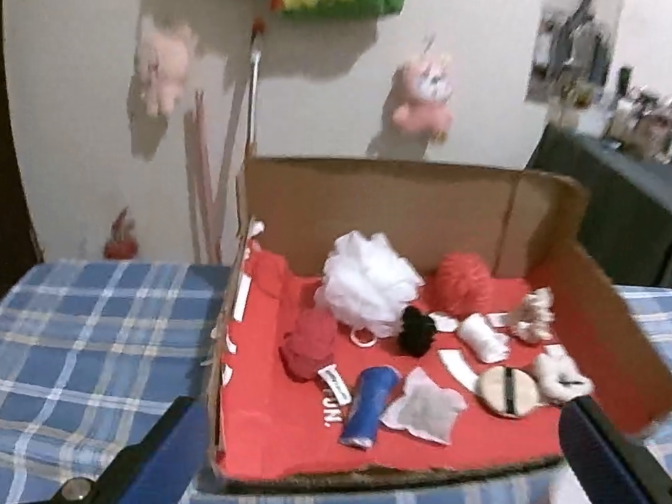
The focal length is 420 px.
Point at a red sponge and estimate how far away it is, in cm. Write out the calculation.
Location: (464, 284)
Endpoints: (463, 253), (463, 317)
Apparent span = 317 - 253 = 64 px
Actual span ≈ 6.4 cm
Depth = focal length * actual span / apparent span = 420 * 6.4 / 64 = 42.0 cm
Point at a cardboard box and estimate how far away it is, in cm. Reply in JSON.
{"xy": [272, 440], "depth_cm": 28.7}
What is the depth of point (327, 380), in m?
0.33
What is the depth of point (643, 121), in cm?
100.9
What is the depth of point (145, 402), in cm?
30.2
